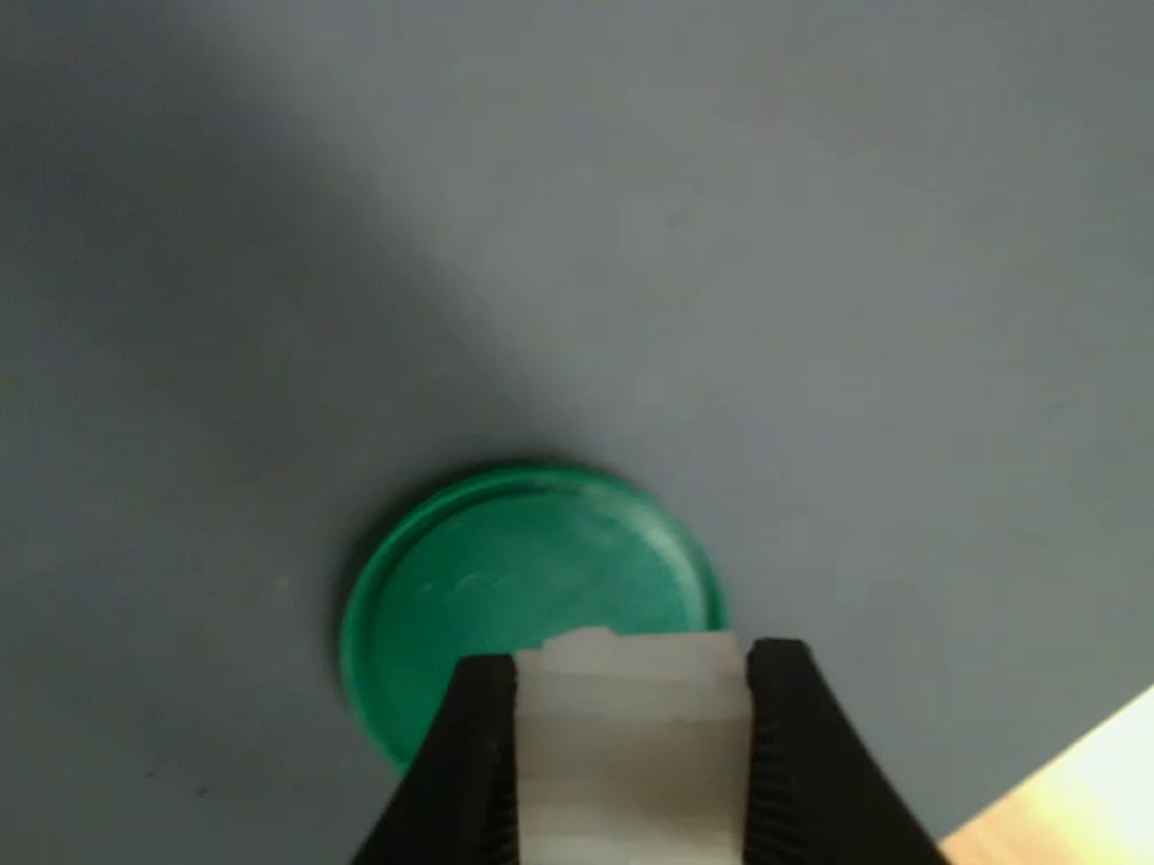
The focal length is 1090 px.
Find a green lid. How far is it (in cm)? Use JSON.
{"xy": [523, 602], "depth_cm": 24.0}
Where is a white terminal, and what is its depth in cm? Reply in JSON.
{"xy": [626, 728], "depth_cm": 11.1}
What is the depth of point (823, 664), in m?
0.259
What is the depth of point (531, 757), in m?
0.111
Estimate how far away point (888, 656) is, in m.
0.261
